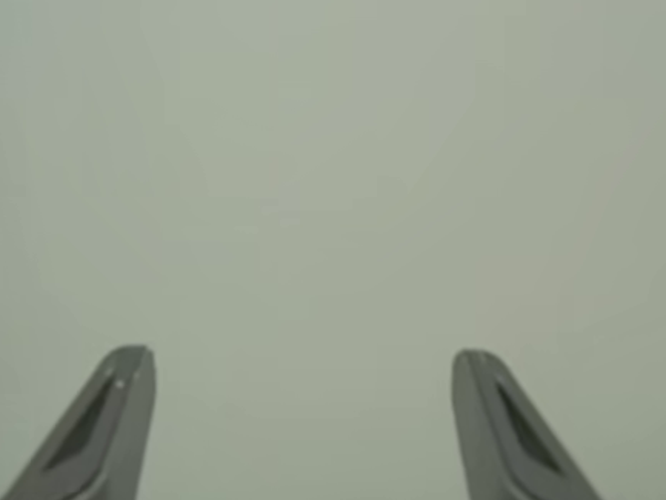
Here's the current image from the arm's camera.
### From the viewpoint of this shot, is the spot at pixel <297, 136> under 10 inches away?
No

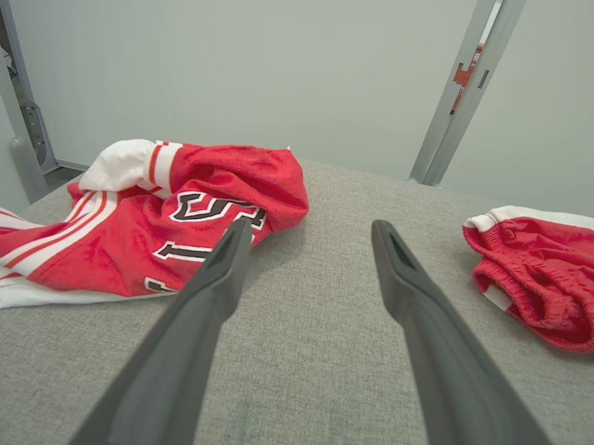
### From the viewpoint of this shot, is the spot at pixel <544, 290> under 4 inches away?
No

